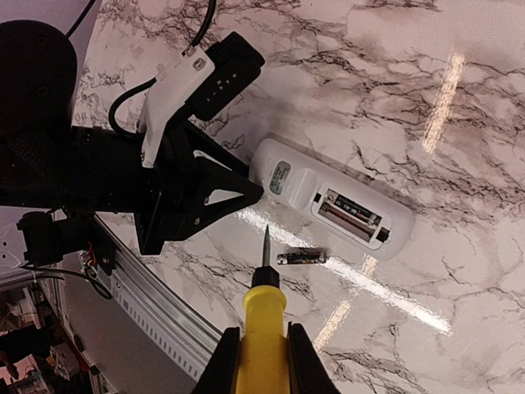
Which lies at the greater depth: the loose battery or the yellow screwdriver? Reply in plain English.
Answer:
The loose battery is farther.
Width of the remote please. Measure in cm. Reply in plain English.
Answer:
Maybe 4.1 cm.
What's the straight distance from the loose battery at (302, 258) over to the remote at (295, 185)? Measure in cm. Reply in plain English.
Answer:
I'd say 6.5 cm.
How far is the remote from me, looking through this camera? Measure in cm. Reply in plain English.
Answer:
That's 21.5 cm.
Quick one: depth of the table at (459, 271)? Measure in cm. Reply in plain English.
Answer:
About 17.2 cm.
